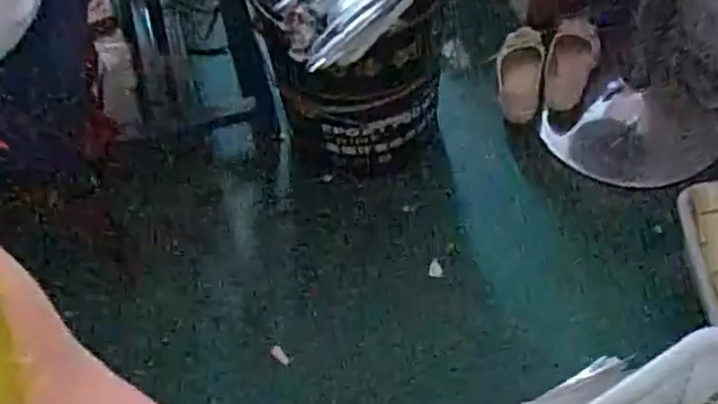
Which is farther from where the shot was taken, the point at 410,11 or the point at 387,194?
the point at 387,194

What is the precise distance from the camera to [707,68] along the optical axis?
4.007 feet

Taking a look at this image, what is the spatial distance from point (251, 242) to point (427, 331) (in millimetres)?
352

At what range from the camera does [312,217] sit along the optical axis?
4.270 ft

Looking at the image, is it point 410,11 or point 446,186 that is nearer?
point 410,11

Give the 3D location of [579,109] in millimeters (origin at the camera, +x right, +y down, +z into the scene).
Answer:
(394, -165, 1286)

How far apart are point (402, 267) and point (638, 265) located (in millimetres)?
407

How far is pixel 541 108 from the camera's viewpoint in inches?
51.30

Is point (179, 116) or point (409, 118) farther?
point (179, 116)

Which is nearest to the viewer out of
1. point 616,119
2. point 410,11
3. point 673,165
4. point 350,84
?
point 410,11

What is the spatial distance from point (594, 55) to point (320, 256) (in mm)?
601

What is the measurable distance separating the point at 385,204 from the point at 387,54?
0.33m

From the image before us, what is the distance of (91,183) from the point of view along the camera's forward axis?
4.216 feet

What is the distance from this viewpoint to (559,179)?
1.27m

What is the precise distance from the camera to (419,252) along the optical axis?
51.33 inches

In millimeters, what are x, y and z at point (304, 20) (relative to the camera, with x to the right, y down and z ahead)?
(-66, -227, 931)

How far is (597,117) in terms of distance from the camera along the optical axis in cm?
126.1

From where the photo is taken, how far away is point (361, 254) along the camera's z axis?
4.338 ft

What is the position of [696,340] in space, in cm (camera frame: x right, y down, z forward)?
(29.1, 11.9, 61.4)

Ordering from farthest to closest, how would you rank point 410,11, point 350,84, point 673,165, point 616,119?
point 673,165 > point 616,119 > point 350,84 > point 410,11

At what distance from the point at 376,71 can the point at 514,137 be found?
0.38 meters

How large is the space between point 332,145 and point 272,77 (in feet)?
0.47

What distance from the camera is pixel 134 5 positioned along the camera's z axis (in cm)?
141.2
